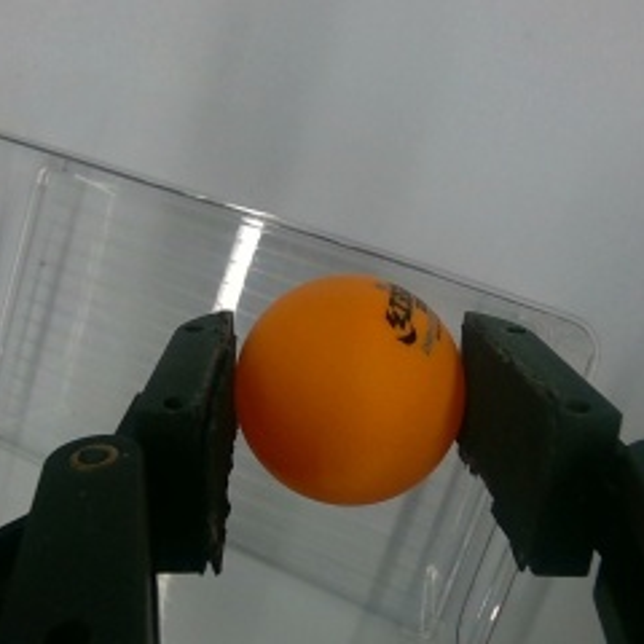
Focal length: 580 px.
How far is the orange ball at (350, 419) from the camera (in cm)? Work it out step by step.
Real span ≈ 3.3 cm
Opposite edges: (350, 277), (350, 503)
Span in pixels = 503 - 277 = 226 px
Distance from the camera = focal length · real span / span in pixels = 580 · 3.3 / 226 = 8.5 cm
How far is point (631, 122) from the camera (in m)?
0.230
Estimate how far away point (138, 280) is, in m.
0.291
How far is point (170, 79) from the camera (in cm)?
28.1
